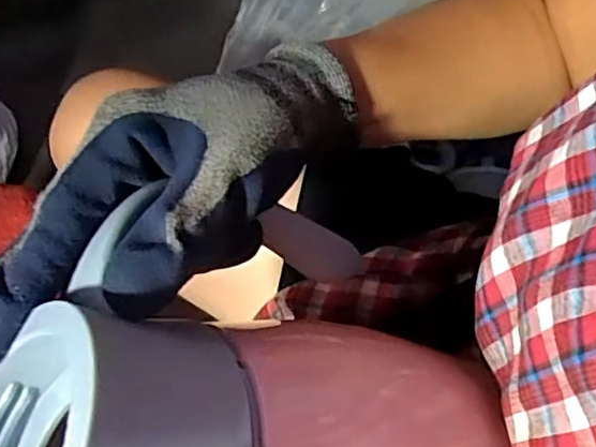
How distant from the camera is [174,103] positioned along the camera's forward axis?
22.2 cm

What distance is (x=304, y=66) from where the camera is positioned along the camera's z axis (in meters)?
0.262

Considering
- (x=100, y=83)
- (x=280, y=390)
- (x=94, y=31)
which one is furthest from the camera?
(x=94, y=31)

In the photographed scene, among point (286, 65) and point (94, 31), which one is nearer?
point (286, 65)

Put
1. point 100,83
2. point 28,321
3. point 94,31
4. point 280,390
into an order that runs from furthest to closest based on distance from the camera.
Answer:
point 94,31
point 100,83
point 280,390
point 28,321

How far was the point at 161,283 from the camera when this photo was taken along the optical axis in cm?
18.5

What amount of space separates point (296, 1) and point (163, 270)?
1.759 ft

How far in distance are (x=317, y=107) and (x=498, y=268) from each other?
0.097 metres

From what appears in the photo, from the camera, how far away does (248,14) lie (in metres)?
0.683

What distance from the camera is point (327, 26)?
62.7 cm

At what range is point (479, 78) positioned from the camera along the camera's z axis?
1.032ft

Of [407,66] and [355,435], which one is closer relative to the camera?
[355,435]

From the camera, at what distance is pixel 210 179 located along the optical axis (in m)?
0.207

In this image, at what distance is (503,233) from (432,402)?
0.070 metres

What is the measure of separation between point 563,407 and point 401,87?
162 millimetres

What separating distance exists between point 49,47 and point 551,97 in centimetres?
115.7

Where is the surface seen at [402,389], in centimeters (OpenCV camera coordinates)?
(4.0, 6.3, 24.0)

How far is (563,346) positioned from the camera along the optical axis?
186 millimetres

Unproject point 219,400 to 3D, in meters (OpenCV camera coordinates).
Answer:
(-0.021, 0.048, 0.175)

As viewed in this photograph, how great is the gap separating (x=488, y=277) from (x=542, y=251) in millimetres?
29

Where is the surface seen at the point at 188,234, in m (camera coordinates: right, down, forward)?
(-0.034, 0.003, 0.195)

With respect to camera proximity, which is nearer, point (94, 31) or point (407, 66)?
point (407, 66)

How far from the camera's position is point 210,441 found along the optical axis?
16.5 centimetres
